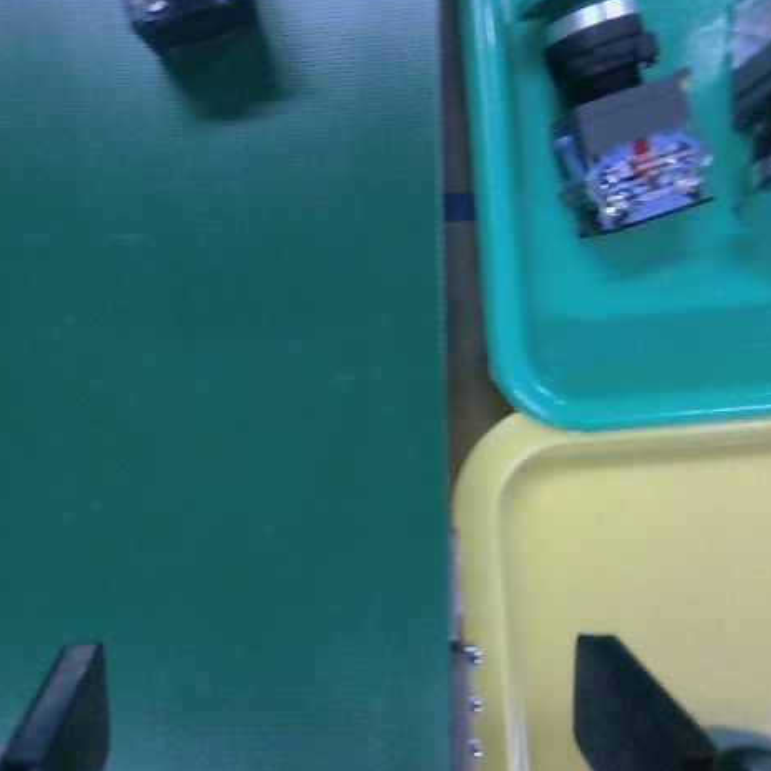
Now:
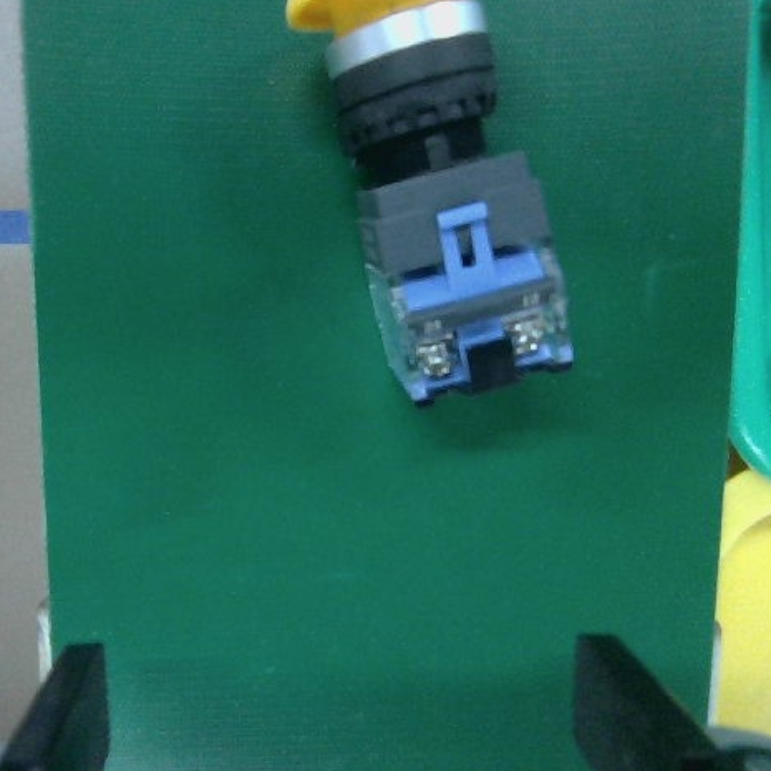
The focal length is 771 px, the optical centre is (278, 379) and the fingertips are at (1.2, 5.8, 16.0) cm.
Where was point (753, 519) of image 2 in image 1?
[519, 459]
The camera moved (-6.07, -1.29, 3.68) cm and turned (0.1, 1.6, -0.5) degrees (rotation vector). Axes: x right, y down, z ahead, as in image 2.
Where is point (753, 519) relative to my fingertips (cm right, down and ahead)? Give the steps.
Match in image 1: (519, 459)
Lens distortion: small
With the camera's turn undone = (519, 459) rotated by (-0.1, -1.6, 0.5) degrees = (495, 462)
Disparity in x = 495 − 753 = -258 px
Pixels from centre = 495 − 278 = 217 px
Depth = (focal length × move right − pixels from centre × move ahead) / disparity = (771 × (-6.07) − 217 × 3.68) / (-258) = (-4679.97 − 798.56) / (-258) = -5478.53 / (-258) = 21.2 cm
Right of the camera = (x − centre x) × depth / focal length = (753 − 278) × 21.2 / 771 = 13.1 cm
Down from the camera = (y − centre y) × depth / focal length = (519 − 379) × 21.2 / 771 = 3.8 cm
Offset = (right, down, depth) − fingertips = (13.1, 3.8, 21.2) − (1.2, 5.8, 16.0) = (11.9, -2.0, 5.2) cm
Between the fingers? no
